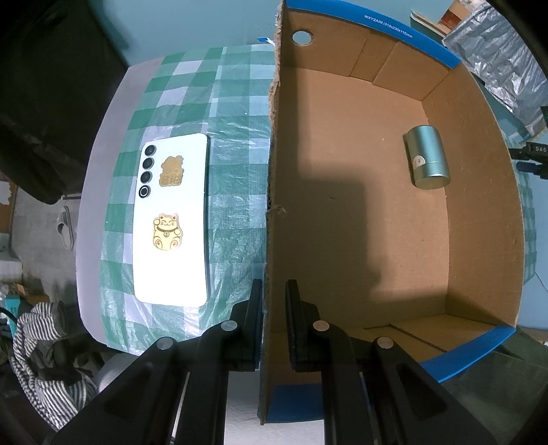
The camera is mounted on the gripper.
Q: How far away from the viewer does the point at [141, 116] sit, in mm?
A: about 188 mm
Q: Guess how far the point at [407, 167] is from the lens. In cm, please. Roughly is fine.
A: about 19 cm
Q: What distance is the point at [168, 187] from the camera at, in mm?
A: about 174 mm
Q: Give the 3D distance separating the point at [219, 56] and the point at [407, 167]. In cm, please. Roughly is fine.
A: about 28 cm
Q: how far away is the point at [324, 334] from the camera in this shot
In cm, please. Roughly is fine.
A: about 7 cm
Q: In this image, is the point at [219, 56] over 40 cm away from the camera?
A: no
